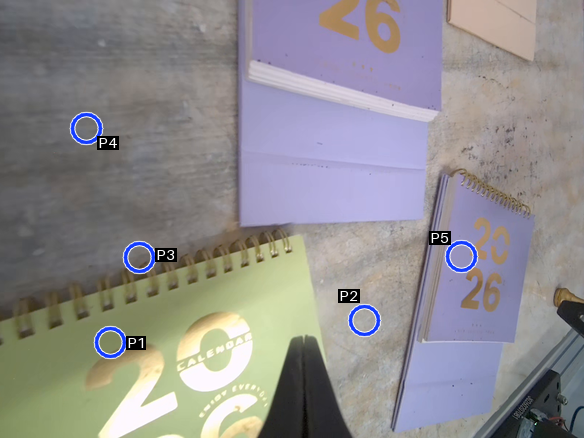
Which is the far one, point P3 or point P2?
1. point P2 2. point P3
1.
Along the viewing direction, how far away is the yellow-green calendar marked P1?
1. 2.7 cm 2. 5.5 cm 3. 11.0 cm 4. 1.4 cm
3.
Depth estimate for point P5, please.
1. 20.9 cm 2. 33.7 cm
1.
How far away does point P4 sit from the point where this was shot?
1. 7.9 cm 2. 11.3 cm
2.
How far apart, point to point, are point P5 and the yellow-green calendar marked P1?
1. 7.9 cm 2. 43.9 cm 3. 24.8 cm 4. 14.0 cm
3.
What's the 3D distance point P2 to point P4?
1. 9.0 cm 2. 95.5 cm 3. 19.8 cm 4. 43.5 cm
3.
